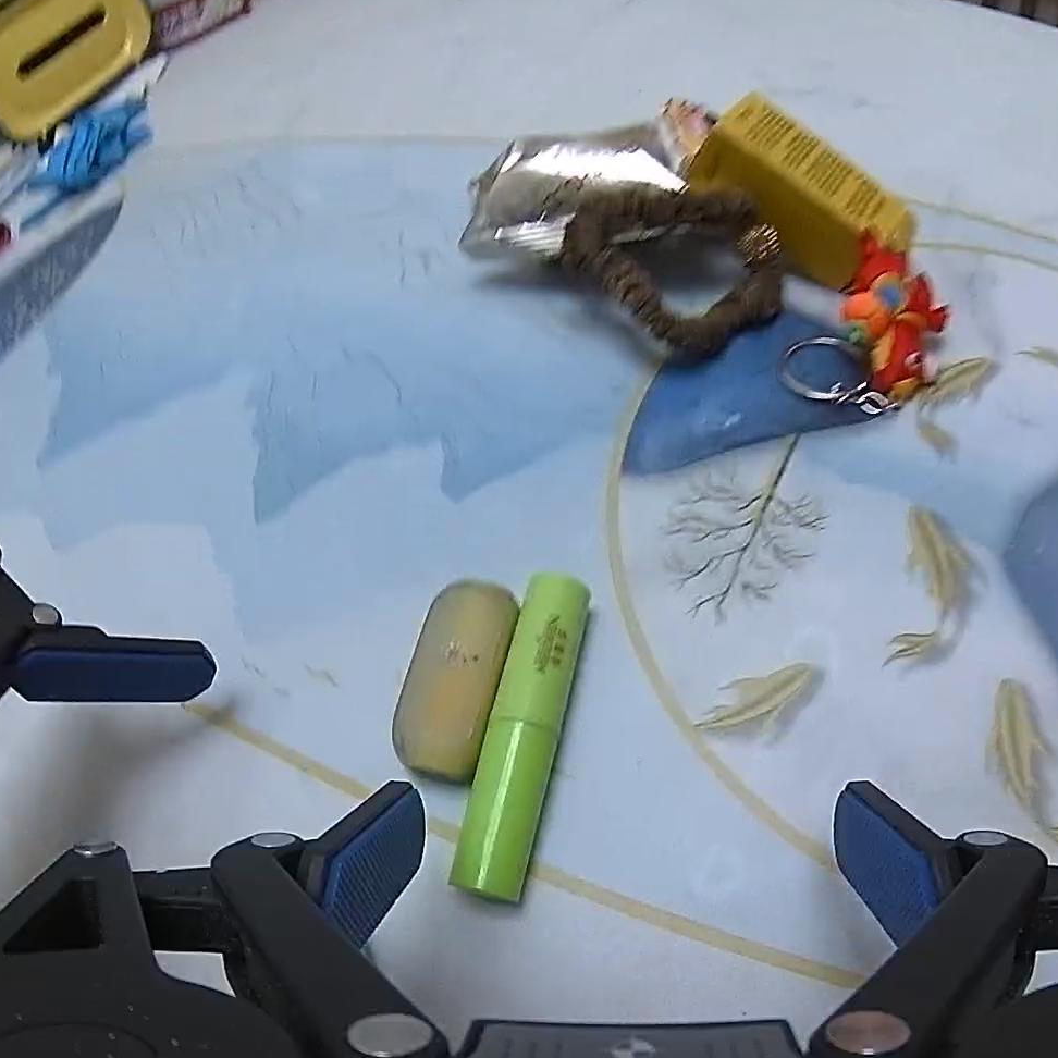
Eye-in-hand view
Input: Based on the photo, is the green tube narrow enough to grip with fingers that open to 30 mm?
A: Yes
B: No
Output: A
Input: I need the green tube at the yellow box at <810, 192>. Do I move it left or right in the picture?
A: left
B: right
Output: B
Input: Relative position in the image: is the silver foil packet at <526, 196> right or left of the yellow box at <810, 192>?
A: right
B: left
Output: B
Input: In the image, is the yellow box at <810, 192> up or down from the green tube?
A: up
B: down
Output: A
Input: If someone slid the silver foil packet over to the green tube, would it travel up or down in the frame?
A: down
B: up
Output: A
